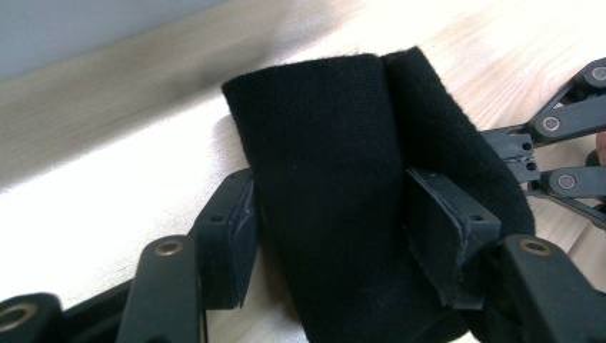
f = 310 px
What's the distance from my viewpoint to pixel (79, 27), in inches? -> 3.8 inches
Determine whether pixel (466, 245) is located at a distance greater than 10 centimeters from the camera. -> nope
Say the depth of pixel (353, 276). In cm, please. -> 8.7 centimeters
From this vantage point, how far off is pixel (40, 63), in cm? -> 9.2 centimeters
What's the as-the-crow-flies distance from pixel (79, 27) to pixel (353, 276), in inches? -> 4.4 inches
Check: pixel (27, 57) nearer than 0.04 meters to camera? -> nope
